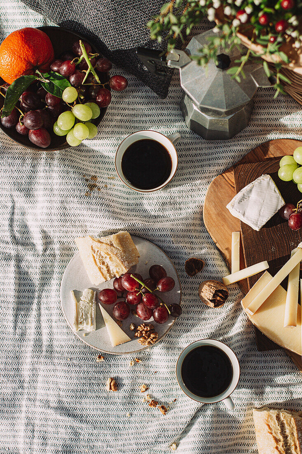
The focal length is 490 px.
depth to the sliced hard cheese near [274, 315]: 0.64 metres
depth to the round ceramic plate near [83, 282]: 0.65 metres
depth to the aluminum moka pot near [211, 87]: 0.55 metres
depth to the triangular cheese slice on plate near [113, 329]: 0.63 metres
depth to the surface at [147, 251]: 0.65 metres
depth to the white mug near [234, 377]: 0.62 metres
